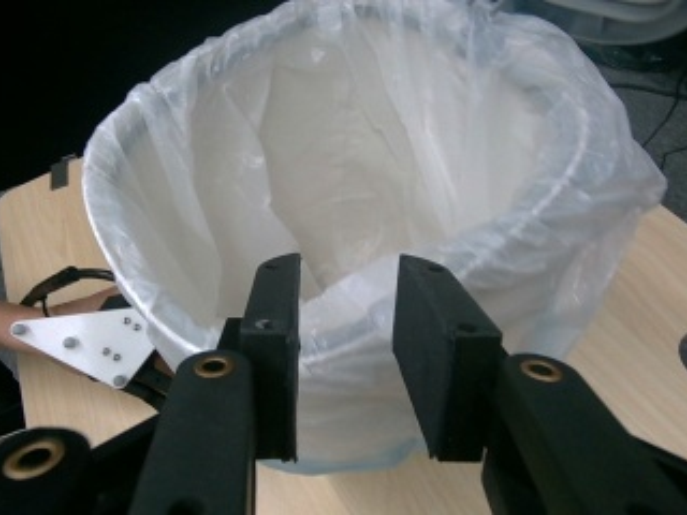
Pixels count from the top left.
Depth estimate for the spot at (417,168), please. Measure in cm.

I'd estimate 31.4 cm.

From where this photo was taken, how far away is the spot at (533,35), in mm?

Maybe 212 mm.

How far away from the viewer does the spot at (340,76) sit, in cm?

Close to 29.0 cm.

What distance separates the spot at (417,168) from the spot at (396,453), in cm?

Roughly 18.0 cm.

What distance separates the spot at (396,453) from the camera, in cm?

The depth is 21.8 cm.

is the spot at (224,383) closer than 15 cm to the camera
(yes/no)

yes

